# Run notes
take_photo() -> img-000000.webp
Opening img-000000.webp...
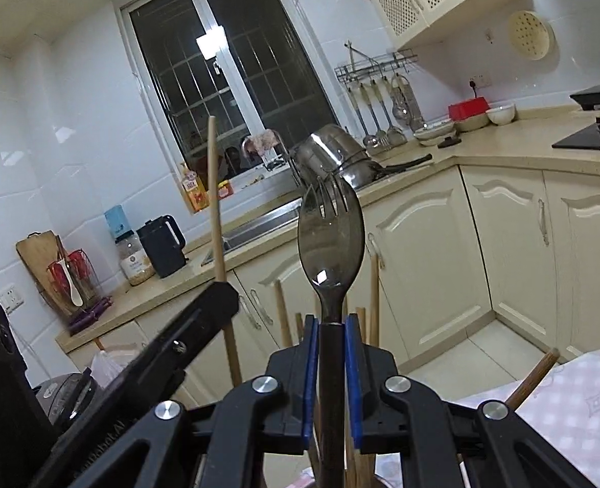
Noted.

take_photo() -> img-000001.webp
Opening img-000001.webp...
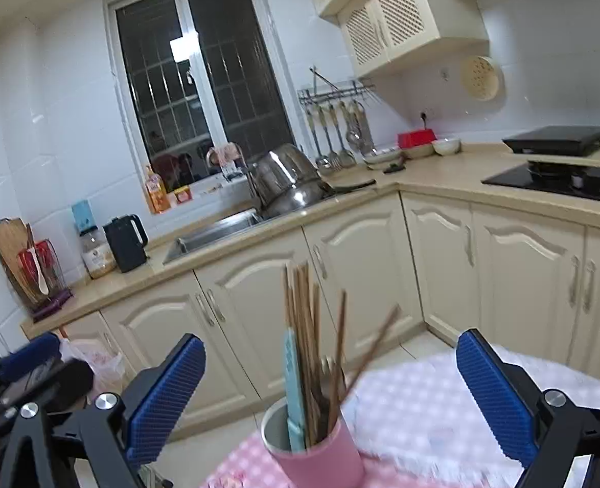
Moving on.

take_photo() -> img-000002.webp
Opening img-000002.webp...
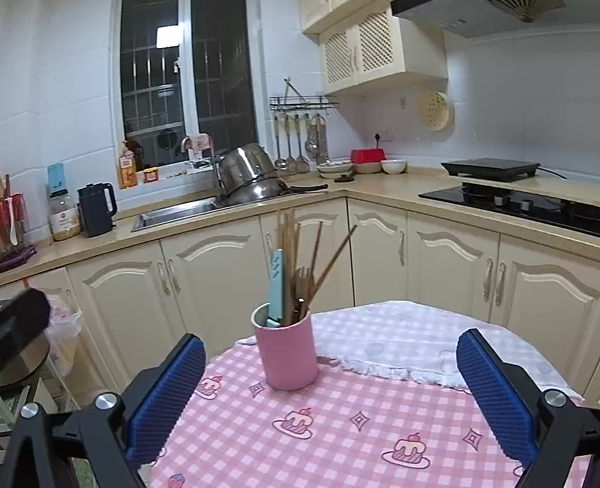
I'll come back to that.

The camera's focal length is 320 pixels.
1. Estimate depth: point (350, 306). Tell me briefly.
Point (350, 306) is at a depth of 166.3 centimeters.
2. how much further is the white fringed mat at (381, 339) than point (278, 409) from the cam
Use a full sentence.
The front-to-back separation from point (278, 409) back to the white fringed mat at (381, 339) is 11.3 centimeters.
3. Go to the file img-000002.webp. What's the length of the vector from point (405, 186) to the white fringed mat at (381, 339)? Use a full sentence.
As the crow flies, point (405, 186) to the white fringed mat at (381, 339) is 101.0 centimeters.
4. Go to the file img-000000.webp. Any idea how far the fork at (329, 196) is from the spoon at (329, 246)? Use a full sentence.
A straight line from the fork at (329, 196) to the spoon at (329, 246) would be 3.4 centimeters long.
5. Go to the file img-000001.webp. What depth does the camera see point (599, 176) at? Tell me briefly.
Looking through the camera, point (599, 176) is about 51.6 centimeters away.
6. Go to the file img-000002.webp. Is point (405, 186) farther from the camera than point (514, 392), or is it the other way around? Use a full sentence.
Comparing point (514, 392) and point (405, 186), the more distant object is point (405, 186).
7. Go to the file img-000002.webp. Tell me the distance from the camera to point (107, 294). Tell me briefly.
The photo places point (107, 294) at a depth of 109.8 centimeters.
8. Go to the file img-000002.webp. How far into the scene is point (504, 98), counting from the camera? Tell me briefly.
The depth of point (504, 98) is 108.7 centimeters.
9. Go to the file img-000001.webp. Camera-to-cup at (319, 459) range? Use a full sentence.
The camera sees the cup at (319, 459) at a depth of 23.2 centimeters.
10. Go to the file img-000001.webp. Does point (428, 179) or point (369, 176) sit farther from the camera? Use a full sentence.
Checking point (428, 179) against point (369, 176), the farther from the camera turns out to be point (369, 176).
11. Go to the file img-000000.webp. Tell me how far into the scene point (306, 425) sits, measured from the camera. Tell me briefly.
The z-distance from the camera to point (306, 425) is 6.8 centimeters.
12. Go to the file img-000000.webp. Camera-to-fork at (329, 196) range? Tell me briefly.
The depth at the fork at (329, 196) is 15.8 centimeters.
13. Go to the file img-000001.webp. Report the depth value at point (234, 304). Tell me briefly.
In camera coordinates, point (234, 304) has a depth of 115.2 centimeters.
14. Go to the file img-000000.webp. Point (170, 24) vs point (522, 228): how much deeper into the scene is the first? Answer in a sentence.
The depth of point (170, 24) minus the depth of point (522, 228) comes out to 54.5 centimeters.
